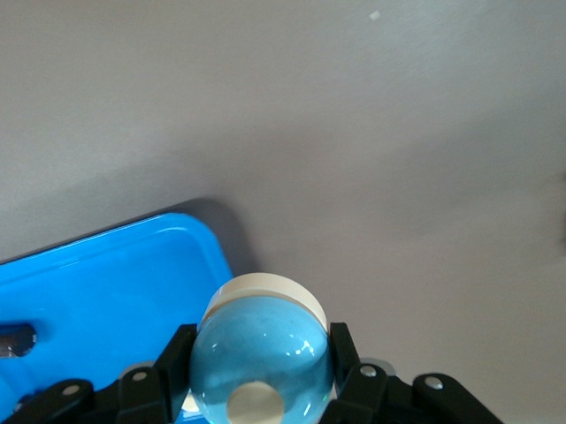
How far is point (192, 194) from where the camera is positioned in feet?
0.994

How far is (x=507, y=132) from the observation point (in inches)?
10.65

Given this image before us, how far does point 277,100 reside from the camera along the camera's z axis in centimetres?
27.4

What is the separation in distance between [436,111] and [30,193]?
362mm

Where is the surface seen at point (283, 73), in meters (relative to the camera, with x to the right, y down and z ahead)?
(-0.001, -0.109, 0.267)

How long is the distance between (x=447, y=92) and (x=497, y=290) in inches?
7.36

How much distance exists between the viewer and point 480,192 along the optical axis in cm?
28.7

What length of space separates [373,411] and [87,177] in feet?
1.002

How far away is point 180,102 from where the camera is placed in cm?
27.8

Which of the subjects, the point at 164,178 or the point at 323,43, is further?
the point at 164,178

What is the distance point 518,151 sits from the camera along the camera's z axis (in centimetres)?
27.5

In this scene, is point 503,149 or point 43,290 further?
point 43,290

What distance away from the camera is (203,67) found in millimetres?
269

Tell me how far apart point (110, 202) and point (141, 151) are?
0.194ft

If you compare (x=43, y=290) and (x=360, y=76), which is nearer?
(x=360, y=76)

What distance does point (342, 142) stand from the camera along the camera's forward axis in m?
0.281

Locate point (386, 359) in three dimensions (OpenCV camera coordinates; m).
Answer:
(0.104, 0.149, 0.347)

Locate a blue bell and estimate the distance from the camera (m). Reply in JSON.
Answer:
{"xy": [261, 354], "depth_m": 0.122}
